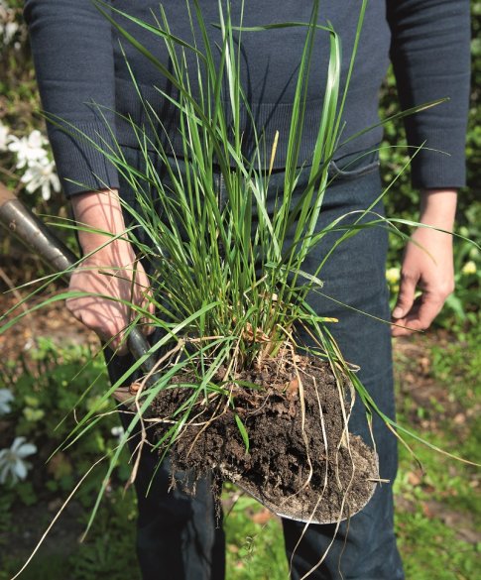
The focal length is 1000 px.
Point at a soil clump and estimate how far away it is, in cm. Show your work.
Position in the image: (277, 440)
Opposite edges: (158, 397), (378, 476)
Span in the image = sqrt((378 - 158)**2 + (476 - 397)**2) = 234 px
Real span ~ 22.7 cm
Distance = focal length * real span / span in the image = 1000 * 22.7 / 234 = 97.0 cm
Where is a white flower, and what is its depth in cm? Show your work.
Position in the image: (42, 177)
Opposite edges: (30, 163), (50, 197)
Span in the image = sqrt((50 - 30)**2 + (197 - 163)**2) = 39 px
Real span ~ 7.9 cm
Distance = focal length * real span / span in the image = 1000 * 7.9 / 39 = 202.6 cm
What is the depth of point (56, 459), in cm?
183.1
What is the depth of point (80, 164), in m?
1.075
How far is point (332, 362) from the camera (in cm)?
99.0
